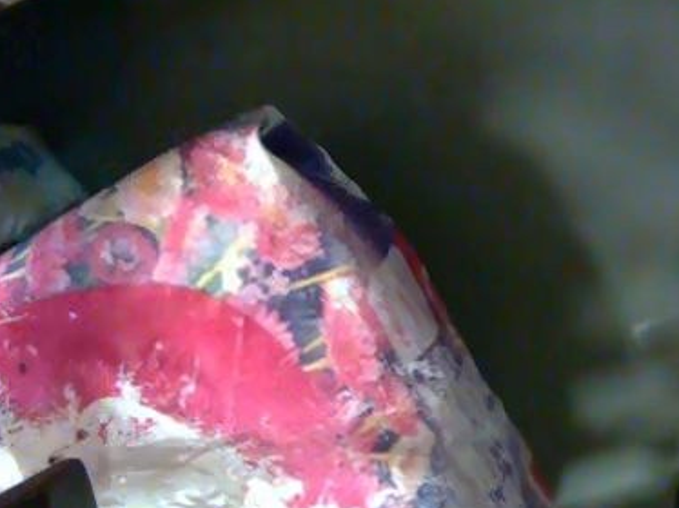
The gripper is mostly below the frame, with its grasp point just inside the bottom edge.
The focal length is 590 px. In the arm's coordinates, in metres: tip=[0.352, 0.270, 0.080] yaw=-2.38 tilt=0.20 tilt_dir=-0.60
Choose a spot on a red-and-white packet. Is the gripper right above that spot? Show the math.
Red-and-white packet: pixel (209, 427)
Going straight down, the gripper lands at: (395, 355)
Gap right in the picture ≈ -0.029 m
Gap up in the picture ≈ 0.007 m, ignoring height (the point only appears below the landing spot because of the viewpoint)
Picture right, in the arm's axes = (cos(yaw), sin(yaw)) = (cos(-2.38), sin(-2.38)) = (-0.724, -0.690)
Picture up, in the arm's axes = (-sin(yaw), cos(yaw)) = (0.690, -0.724)
Move = gap right × picture right + gap up × picture up = -0.029 × (-0.724, -0.690) + 0.007 × (0.690, -0.724) = (0.026, 0.015) m
Goal = tip + move = (0.352, 0.270) + (0.026, 0.015) = (0.378, 0.285) m
Length of the move = √(0.026² + 0.015²) = 0.030 m
Lined up (within 0.02 m)? 0.030 ≥ 0.02, so no
